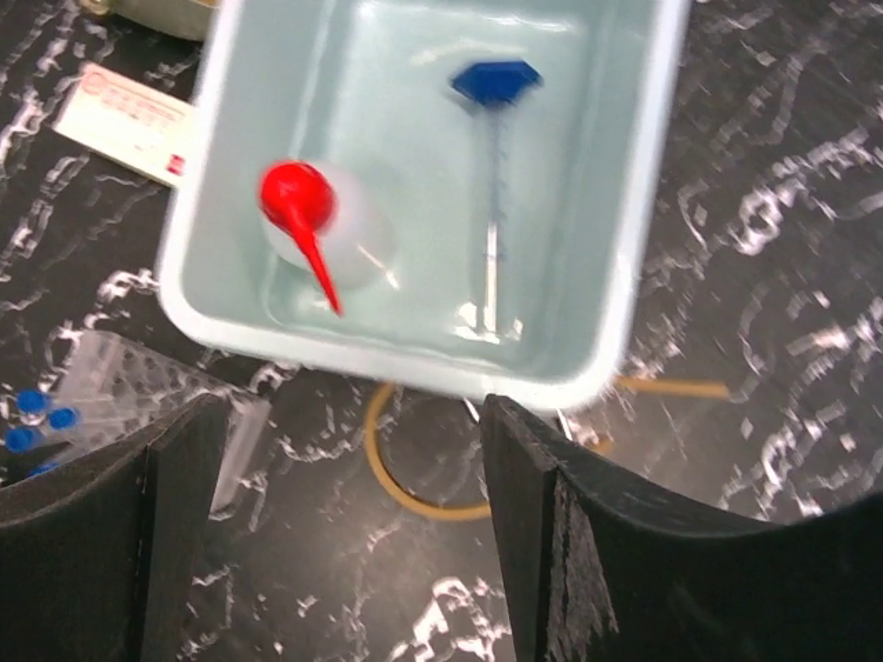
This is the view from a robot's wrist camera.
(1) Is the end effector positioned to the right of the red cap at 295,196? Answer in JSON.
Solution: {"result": true}
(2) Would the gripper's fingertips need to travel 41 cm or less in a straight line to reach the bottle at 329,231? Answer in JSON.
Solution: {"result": true}
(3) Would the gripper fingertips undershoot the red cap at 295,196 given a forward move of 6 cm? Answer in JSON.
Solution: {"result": true}
